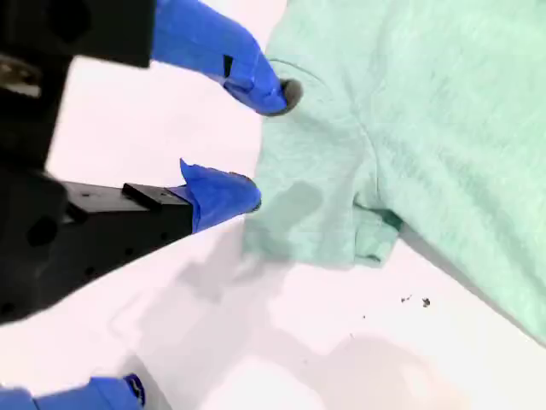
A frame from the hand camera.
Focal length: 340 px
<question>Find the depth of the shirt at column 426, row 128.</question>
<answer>5.6 in</answer>
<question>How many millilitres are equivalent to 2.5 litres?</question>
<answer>A volume of 2.5 litres is equivalent to 2,500 millilitres.</answer>
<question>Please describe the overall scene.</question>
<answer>A light green garment, which appears to be a T-shirt, lies on a white surface and extends beyond the right side of the view. Black gripper fingers with blue coverings on their tips reach in from the left and cast soft shadows. A few small dark specks are visible on the surface below the garment, and another blue object appears in the lower left corner.</answer>
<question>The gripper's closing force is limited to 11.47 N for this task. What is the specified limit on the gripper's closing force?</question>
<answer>11.47 N.</answer>
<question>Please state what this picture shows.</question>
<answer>The picture shows a black robotic gripper with blue-wrapped fingertips positioned at the edge of a light green garment on a white surface.</answer>
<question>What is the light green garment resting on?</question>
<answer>A white surface.</answer>
